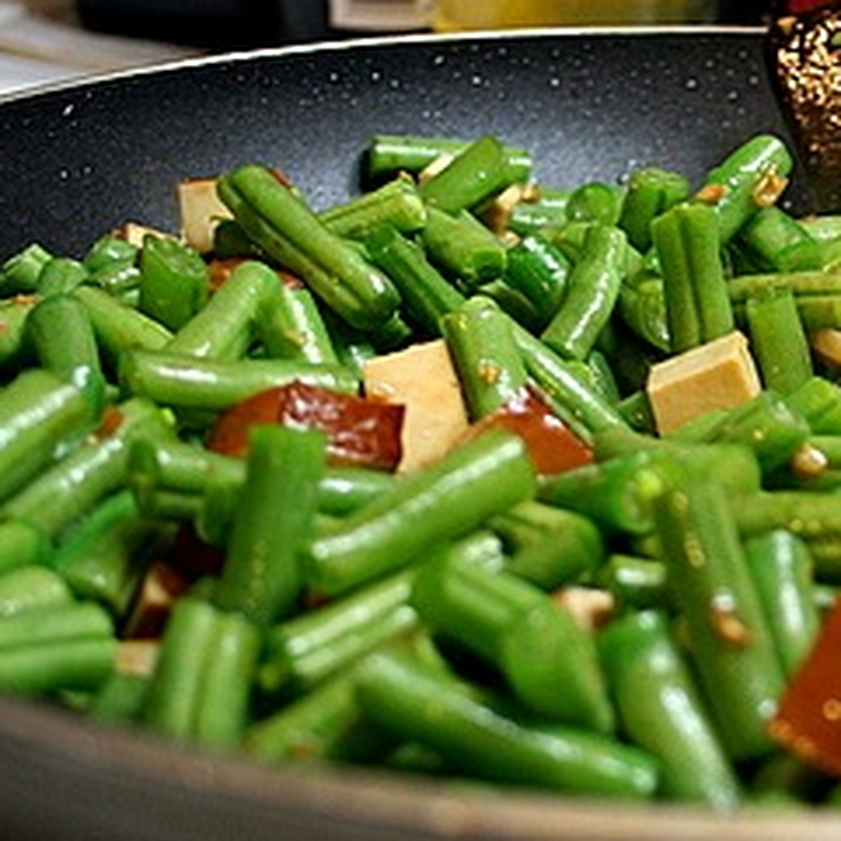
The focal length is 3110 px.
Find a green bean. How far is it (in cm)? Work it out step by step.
Pixel: (497, 734)
Edges: (357, 682), (654, 793)
Size in pixels = sqrt((654 - 357)^2 + (793 - 682)^2) = 317 px
Physical size: about 3.9 cm
Depth = focal length * physical size / size in pixels = 3110 * 3.9 / 317 = 38.3 cm
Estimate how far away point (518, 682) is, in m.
0.398
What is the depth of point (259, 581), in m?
0.425
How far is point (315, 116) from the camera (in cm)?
61.2
